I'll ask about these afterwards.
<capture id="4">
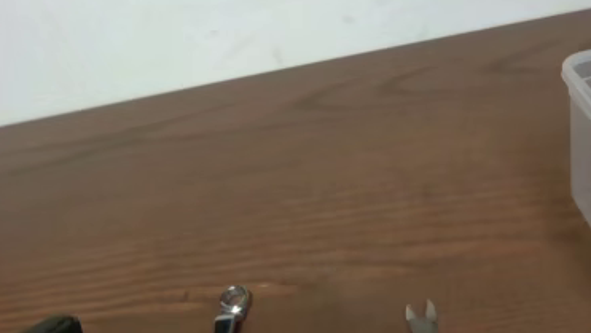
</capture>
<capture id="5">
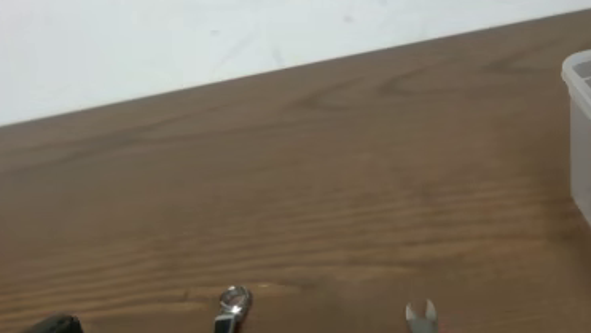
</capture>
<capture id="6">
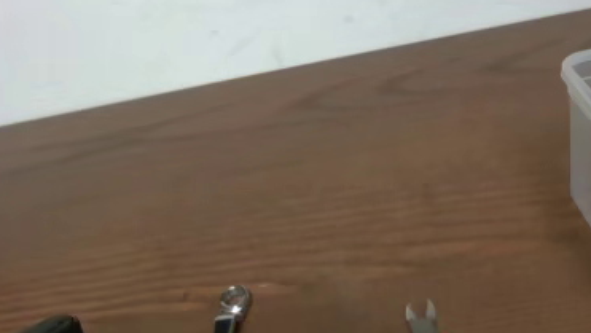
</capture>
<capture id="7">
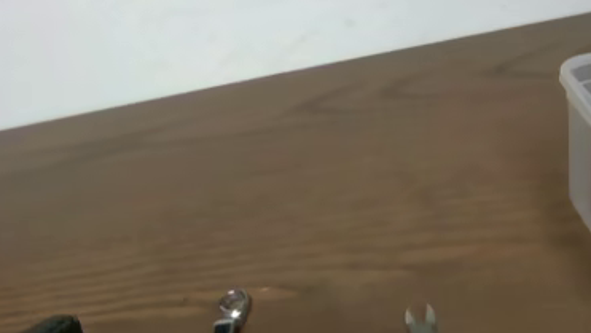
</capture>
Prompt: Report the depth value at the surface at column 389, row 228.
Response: 35.7 cm.

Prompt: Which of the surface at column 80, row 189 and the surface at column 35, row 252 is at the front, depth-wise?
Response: The surface at column 35, row 252.

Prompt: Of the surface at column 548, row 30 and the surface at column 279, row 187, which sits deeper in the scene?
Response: The surface at column 548, row 30.

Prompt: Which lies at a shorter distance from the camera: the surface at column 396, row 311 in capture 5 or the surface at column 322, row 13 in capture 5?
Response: The surface at column 396, row 311 in capture 5.

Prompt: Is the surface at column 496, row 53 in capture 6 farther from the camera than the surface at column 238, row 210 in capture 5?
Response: Yep.

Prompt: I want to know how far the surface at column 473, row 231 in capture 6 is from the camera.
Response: 33.7 cm.

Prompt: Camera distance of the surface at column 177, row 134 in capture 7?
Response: 54.9 cm.

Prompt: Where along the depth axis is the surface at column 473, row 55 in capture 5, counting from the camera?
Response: 54.8 cm.

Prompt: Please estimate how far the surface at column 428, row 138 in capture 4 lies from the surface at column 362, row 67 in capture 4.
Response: 17.1 cm.

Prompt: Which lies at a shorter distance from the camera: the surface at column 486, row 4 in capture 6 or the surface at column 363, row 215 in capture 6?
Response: The surface at column 363, row 215 in capture 6.

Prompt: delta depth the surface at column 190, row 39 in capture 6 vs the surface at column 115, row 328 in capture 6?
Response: 26.9 cm.

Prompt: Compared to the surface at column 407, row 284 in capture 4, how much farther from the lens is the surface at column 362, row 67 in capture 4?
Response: 26.8 cm.

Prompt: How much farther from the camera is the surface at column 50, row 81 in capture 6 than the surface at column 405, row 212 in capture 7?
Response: 28.2 cm.

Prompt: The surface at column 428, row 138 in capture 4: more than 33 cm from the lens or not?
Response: Yep.

